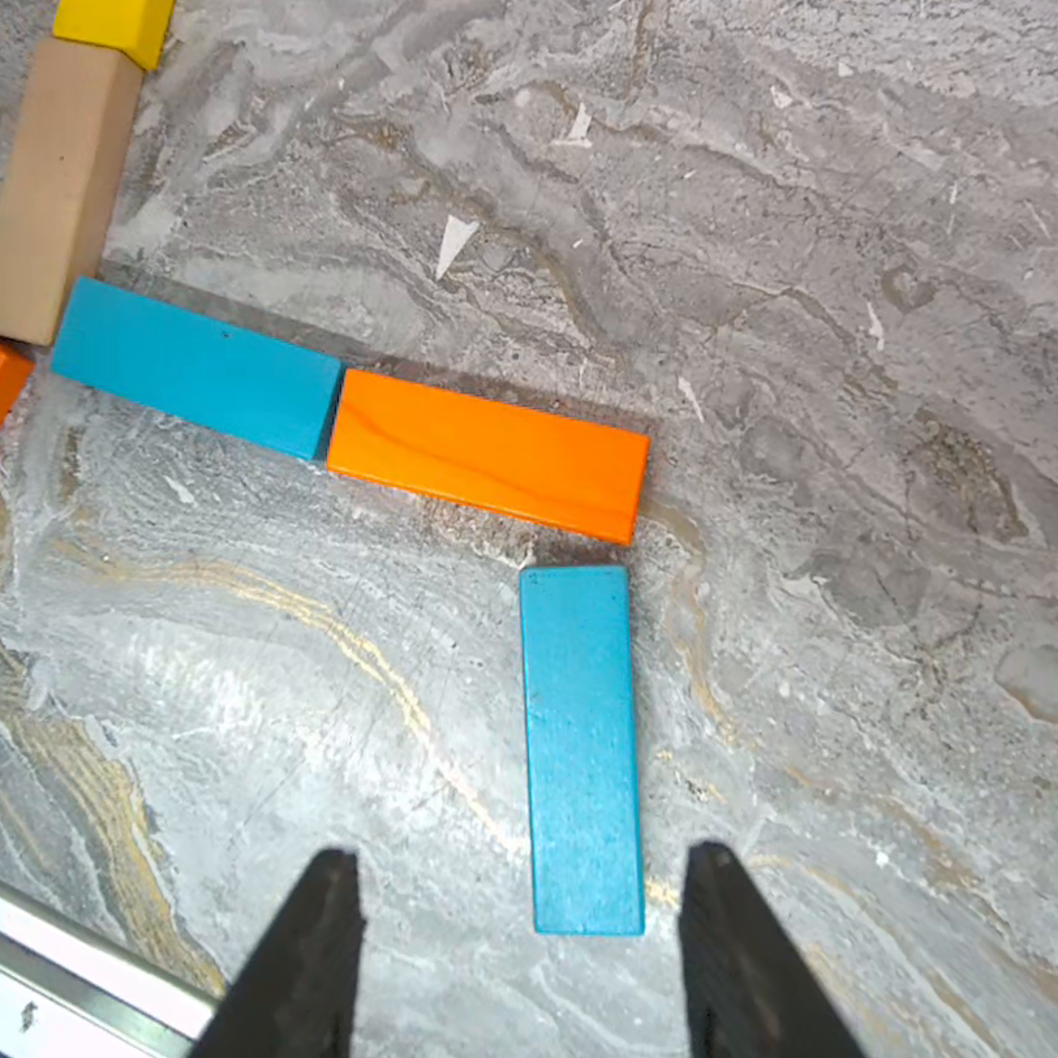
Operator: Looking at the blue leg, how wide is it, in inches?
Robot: 1.2 inches.
